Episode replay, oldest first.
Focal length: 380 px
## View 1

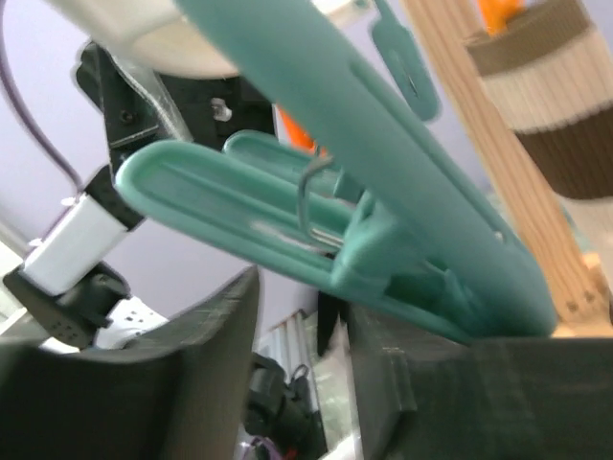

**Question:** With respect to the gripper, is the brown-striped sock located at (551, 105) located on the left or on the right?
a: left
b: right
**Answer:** b

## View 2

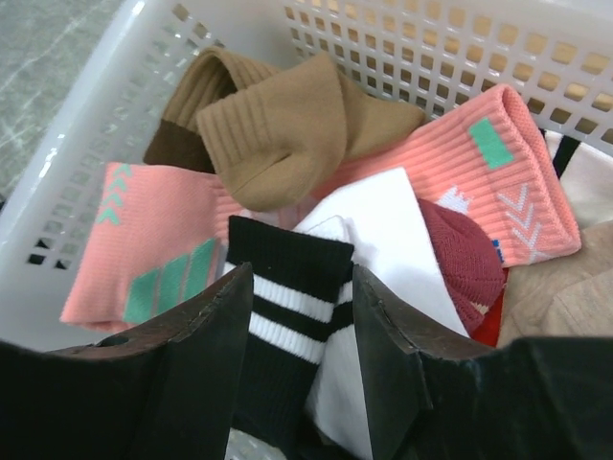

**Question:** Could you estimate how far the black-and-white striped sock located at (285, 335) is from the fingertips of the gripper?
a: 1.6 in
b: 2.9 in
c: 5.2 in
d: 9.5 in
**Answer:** a

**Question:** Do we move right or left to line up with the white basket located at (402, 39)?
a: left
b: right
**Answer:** b

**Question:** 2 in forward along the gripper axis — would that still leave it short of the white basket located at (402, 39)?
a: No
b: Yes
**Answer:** b

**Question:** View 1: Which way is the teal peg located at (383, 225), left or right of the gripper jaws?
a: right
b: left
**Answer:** a

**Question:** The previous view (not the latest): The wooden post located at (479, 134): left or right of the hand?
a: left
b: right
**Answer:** b

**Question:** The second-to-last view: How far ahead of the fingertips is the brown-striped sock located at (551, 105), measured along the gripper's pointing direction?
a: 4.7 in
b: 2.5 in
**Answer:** a

